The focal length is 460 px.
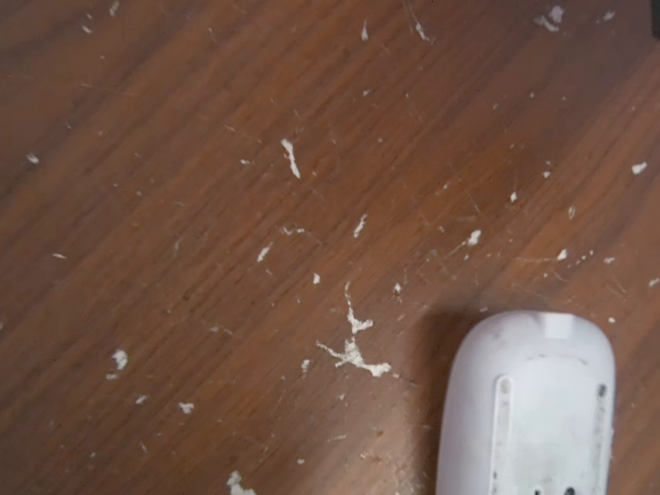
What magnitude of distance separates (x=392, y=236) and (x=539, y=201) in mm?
66

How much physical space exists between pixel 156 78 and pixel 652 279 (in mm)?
217

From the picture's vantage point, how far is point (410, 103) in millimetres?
193

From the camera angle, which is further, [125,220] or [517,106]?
[517,106]

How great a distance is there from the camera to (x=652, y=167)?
20.7cm

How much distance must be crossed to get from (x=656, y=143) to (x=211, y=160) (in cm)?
19.2

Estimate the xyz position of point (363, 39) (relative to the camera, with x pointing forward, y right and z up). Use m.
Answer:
(0.196, 0.014, 0.076)

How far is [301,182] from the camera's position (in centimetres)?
17.9

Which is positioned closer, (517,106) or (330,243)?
(330,243)

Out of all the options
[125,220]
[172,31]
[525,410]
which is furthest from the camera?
[172,31]

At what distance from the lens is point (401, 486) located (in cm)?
15.7

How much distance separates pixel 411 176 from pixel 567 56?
3.51 inches

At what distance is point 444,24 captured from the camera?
0.662 ft

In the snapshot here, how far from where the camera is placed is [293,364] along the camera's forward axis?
0.528ft

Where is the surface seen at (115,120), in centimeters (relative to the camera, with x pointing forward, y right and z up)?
(17.0, -7.5, 4.0)

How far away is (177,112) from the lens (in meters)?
0.175

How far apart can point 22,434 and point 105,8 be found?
141mm

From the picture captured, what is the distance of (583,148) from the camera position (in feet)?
0.665

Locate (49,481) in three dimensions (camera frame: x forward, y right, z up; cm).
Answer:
(13.6, -8.8, -6.9)

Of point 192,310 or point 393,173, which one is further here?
point 393,173

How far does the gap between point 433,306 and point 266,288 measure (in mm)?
65

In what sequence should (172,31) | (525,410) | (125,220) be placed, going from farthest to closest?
(172,31), (125,220), (525,410)

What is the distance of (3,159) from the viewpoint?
159mm
